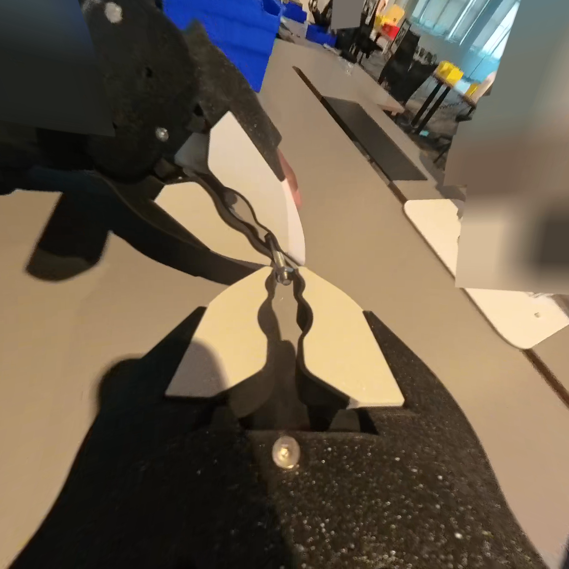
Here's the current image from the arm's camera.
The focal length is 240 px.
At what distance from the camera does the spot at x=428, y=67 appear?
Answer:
Around 232.9 cm
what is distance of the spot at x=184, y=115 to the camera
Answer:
Around 11.4 cm
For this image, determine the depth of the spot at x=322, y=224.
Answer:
Around 27.0 cm
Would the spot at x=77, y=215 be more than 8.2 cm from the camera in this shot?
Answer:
Yes
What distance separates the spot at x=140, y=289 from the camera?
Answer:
Around 17.2 cm
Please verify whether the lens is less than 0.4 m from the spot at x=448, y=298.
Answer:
Yes
